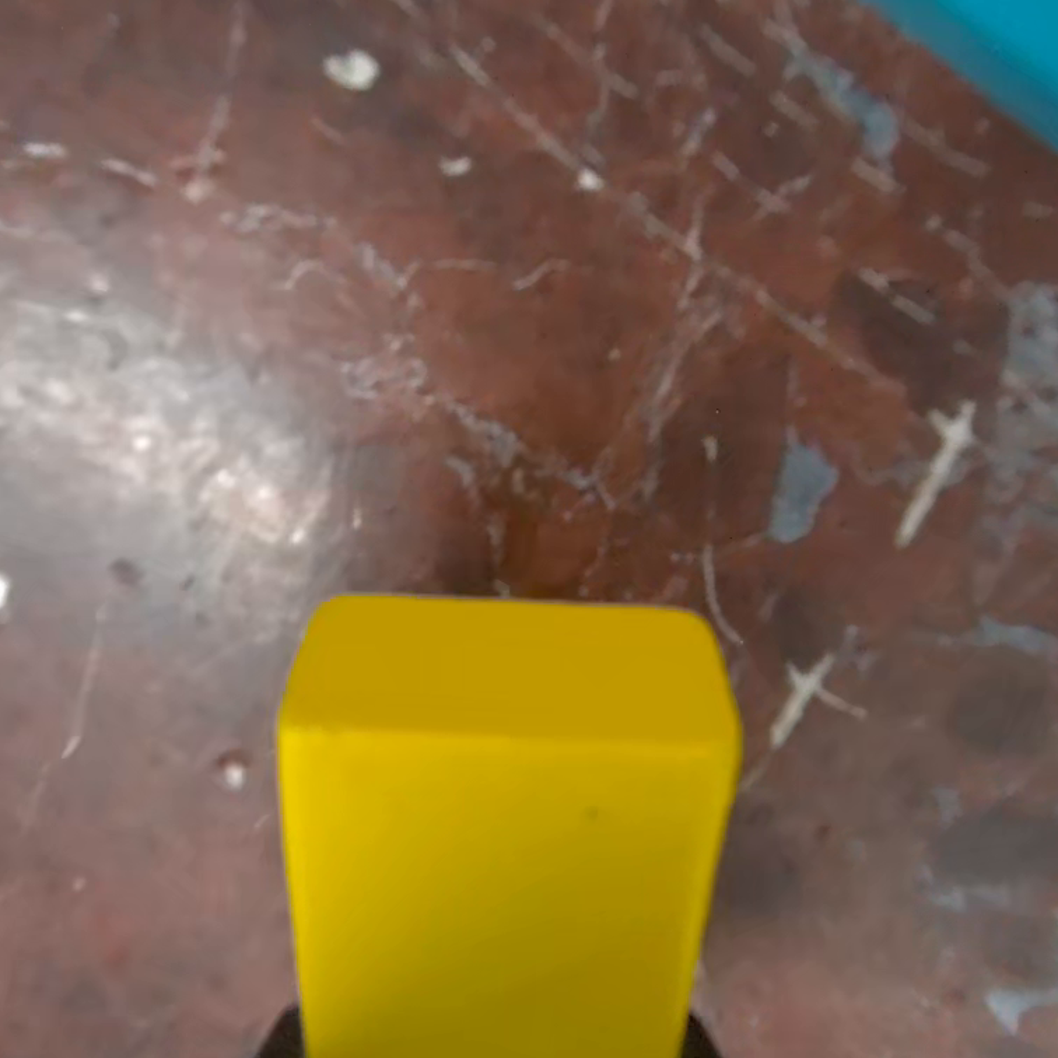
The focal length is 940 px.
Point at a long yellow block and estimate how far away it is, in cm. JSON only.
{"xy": [504, 742], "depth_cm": 6.4}
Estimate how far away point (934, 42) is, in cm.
6.6
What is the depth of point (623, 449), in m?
0.084
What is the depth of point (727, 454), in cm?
8.3
